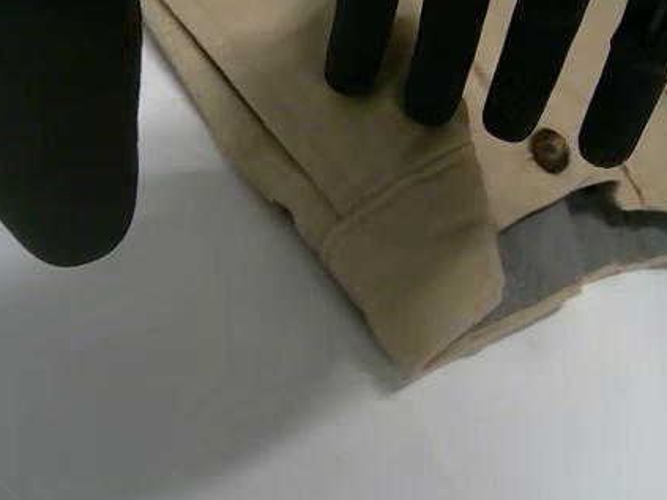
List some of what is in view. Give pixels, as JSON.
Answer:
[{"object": "brown button", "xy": [551, 153]}]

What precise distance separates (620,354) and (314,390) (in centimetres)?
14.7

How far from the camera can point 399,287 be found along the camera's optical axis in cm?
16.7

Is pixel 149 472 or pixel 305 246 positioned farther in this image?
pixel 305 246

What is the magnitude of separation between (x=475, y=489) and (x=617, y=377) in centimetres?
9.7

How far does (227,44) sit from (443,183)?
74 millimetres

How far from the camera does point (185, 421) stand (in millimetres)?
133

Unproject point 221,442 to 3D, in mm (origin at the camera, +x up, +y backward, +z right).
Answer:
(-41, -135, -24)

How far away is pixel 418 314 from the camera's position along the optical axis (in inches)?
6.56

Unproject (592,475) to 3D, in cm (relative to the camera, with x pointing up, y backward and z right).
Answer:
(-7.2, -19.3, 8.2)

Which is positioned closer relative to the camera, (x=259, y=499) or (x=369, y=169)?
(x=259, y=499)

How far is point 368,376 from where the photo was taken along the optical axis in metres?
0.164

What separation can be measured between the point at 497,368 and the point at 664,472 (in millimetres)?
82

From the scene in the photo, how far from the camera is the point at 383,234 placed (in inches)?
6.53

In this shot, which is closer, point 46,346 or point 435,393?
point 46,346

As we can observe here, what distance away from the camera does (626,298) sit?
26.8 centimetres

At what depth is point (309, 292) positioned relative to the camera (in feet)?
0.545

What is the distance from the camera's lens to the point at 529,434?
7.36 inches
